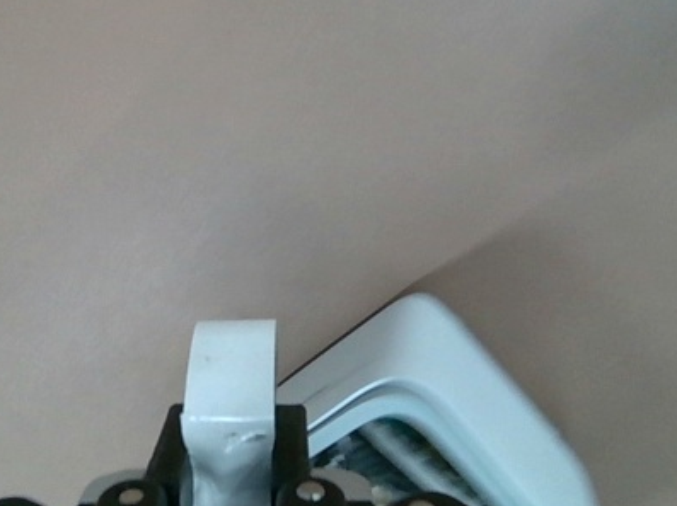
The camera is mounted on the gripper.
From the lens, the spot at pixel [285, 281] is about 373 millimetres away.
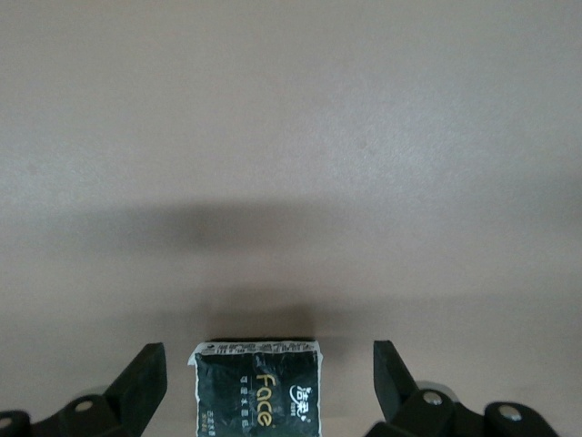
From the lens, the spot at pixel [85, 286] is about 216 millimetres away.
